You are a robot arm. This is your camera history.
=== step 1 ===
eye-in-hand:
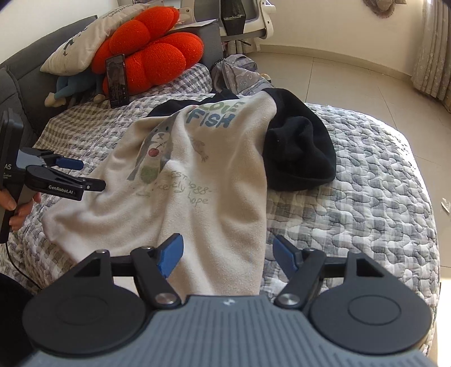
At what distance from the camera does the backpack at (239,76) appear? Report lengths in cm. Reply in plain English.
In camera coordinates, the backpack at (239,76) has a depth of 74.2cm.
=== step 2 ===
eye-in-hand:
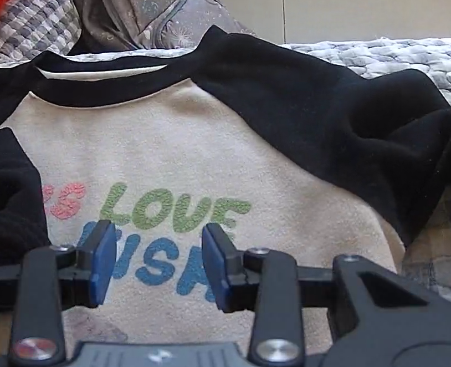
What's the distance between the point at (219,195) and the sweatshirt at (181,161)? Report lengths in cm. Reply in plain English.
In the real scene, the point at (219,195) and the sweatshirt at (181,161) are separated by 3.4cm, point to point.
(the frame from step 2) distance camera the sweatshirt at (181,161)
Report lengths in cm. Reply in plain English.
Seen from the camera, the sweatshirt at (181,161) lies at a depth of 23.2cm.
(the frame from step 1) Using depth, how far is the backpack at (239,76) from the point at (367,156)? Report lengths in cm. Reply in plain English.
In the real scene, the backpack at (239,76) and the point at (367,156) are separated by 63.2cm, point to point.
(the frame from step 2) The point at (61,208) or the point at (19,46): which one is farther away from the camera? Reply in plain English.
As for the point at (61,208) and the point at (19,46), the farther away is the point at (19,46).
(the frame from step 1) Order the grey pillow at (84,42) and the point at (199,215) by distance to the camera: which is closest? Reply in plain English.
For the grey pillow at (84,42) versus the point at (199,215), closer to the camera is the point at (199,215).
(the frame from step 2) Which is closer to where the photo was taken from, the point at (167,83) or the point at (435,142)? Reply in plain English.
Comparing how far the point at (167,83) and the point at (435,142) are from the camera, the nearer is the point at (435,142).
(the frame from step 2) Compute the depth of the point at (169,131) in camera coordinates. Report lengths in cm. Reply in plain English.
Relative to the camera, the point at (169,131) sits at a depth of 24.9cm.
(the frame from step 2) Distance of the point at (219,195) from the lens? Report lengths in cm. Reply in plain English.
In camera coordinates, the point at (219,195) has a depth of 21.4cm.
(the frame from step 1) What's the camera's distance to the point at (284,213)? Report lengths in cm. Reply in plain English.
Looking through the camera, the point at (284,213) is about 23.1cm away.
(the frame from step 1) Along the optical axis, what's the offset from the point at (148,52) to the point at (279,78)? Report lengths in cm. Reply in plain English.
The point at (279,78) is farther from the camera than the point at (148,52) by 89.9cm.
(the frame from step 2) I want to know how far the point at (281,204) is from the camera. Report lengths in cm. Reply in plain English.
Measured from the camera, the point at (281,204) is 20.3cm away.
